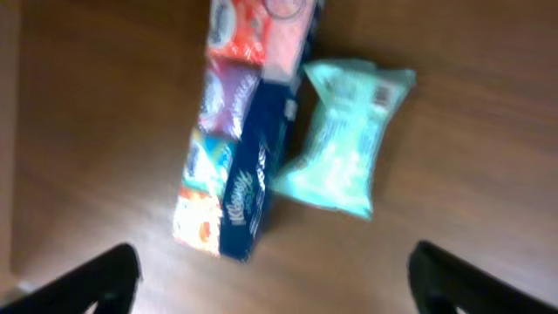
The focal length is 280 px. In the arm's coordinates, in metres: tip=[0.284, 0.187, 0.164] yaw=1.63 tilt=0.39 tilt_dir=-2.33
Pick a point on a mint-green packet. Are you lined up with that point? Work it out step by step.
Mint-green packet: pixel (326, 179)
Where the gripper would land: (324, 172)
Error right in the picture: about 0.002 m
Error up in the picture: about -0.006 m
Picture right, in the arm's axes = (cos(yaw), sin(yaw)) = (cos(1.63), sin(1.63)) = (-0.059, 0.998)
Picture up, in the arm's axes = (-sin(yaw), cos(yaw)) = (-0.998, -0.059)
Move = error right * picture right + error up * picture up = 0.002 * (-0.059, 0.998) + (-0.006) * (-0.998, -0.059) = (0.006, 0.002) m
Target = tip + move = (0.284, 0.187) + (0.006, 0.002) = (0.290, 0.189) m
Distance to move = sqrt(0.006^2 + 0.002^2) = 0.006 m
Lined up (within 0.02 m)? 0.006 < 0.02, so yes
